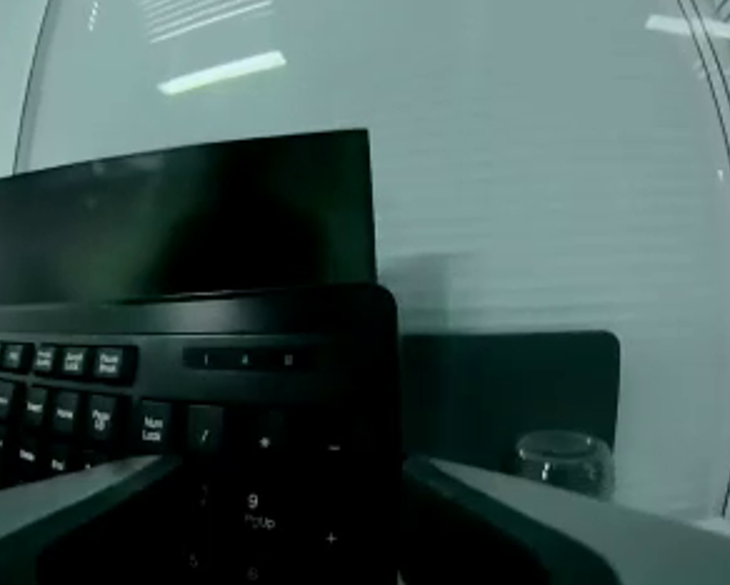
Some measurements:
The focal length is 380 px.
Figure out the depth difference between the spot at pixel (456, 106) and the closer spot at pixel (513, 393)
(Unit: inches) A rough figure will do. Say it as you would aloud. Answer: three inches
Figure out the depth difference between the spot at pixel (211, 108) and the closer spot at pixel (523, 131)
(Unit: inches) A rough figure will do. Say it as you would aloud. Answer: three inches
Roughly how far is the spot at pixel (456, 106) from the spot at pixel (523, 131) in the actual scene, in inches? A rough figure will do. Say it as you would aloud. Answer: four inches
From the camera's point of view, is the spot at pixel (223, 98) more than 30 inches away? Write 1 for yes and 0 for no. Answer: 0
